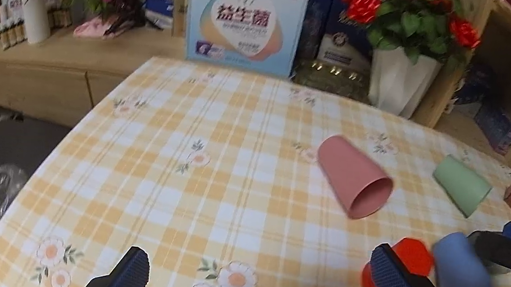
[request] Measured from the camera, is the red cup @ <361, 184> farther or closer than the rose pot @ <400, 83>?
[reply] Closer
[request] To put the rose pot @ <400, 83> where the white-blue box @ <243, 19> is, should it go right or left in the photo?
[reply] Left
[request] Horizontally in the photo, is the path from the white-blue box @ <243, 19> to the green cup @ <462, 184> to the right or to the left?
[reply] Right
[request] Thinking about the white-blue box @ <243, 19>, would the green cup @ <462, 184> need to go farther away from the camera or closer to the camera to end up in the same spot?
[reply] Farther
